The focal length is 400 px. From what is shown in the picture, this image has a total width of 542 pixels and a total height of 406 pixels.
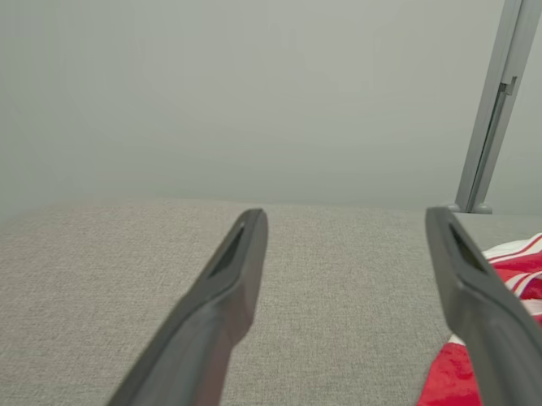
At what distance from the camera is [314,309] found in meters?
0.311

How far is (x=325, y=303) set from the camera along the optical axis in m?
0.317

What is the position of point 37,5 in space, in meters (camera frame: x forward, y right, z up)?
(0.646, -0.348, 0.298)

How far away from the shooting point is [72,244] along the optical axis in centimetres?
41.7

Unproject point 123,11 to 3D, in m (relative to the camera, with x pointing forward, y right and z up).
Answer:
(0.639, -0.224, 0.292)

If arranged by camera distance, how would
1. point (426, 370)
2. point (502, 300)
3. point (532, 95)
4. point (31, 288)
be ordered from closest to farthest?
point (502, 300)
point (426, 370)
point (31, 288)
point (532, 95)

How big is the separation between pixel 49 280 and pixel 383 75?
530mm

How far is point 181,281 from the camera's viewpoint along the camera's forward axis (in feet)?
1.146

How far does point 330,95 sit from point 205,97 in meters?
0.207

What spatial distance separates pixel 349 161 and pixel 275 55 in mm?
225

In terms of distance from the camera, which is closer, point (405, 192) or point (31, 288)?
point (31, 288)

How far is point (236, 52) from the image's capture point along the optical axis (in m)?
0.651

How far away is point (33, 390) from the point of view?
26.7cm

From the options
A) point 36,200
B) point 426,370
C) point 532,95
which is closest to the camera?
point 426,370

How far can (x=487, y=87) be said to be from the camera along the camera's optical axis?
632mm

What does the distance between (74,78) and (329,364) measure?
0.636 meters

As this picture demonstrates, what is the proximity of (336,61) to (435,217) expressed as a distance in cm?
60.0

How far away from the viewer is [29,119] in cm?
74.1

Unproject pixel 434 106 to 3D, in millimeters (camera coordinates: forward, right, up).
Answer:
(656, 283, 167)

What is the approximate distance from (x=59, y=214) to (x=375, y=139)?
475 millimetres

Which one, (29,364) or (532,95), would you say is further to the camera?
(532,95)

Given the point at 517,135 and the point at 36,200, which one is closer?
the point at 517,135

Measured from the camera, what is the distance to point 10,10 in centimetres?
65.3
